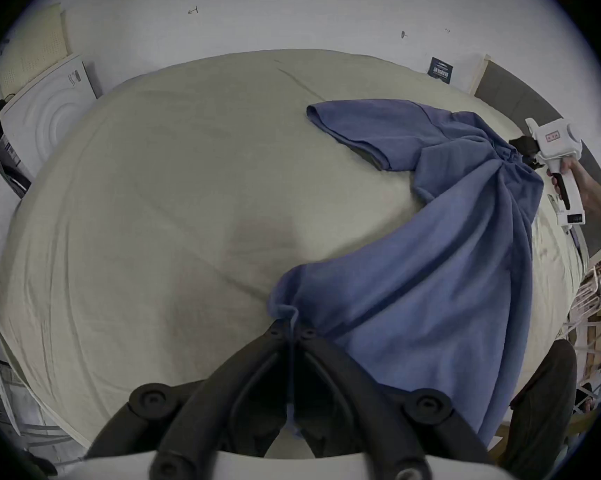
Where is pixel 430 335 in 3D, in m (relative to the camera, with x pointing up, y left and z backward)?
(-0.073, -0.099, -0.118)

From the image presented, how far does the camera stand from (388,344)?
11.7cm

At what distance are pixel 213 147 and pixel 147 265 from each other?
13.2 centimetres

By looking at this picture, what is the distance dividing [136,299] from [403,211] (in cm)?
23.0

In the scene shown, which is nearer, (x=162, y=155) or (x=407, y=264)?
(x=407, y=264)

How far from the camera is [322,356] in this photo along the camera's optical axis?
0.074 meters

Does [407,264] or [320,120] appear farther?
[320,120]

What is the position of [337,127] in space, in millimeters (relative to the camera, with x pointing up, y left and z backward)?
(129, -43, -201)

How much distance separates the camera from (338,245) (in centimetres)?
14.4

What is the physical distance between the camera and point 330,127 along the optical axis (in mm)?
201

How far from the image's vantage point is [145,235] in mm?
128

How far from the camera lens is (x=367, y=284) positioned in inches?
4.92

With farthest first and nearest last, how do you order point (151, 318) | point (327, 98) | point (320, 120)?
point (327, 98) > point (320, 120) > point (151, 318)

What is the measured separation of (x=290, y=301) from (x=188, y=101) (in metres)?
0.346

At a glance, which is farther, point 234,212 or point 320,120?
point 320,120

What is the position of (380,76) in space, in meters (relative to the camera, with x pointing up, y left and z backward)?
(0.437, -0.218, -0.381)

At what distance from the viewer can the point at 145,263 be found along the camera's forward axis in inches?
4.65

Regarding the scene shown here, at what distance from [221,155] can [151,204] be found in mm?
82

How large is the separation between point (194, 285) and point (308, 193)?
0.366 ft

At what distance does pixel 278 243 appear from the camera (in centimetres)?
13.9

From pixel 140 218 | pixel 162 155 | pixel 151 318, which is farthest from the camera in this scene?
pixel 162 155

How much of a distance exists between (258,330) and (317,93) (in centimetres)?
32.6

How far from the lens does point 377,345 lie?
0.381 feet
